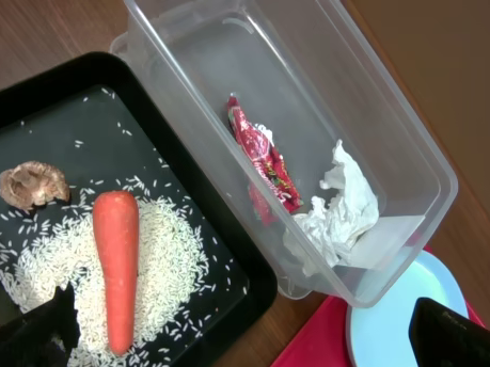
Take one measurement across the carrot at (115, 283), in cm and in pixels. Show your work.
Real span: about 13.0 cm
Opposite edges: (115, 191), (115, 353)
Span in pixels = 353 - 191 = 162 px
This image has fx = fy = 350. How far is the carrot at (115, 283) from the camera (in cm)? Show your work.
Depth = focal length * real span / span in pixels = 350 * 13.0 / 162 = 28.1 cm
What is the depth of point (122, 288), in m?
0.28
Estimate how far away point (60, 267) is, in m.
0.28
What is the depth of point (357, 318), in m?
0.38
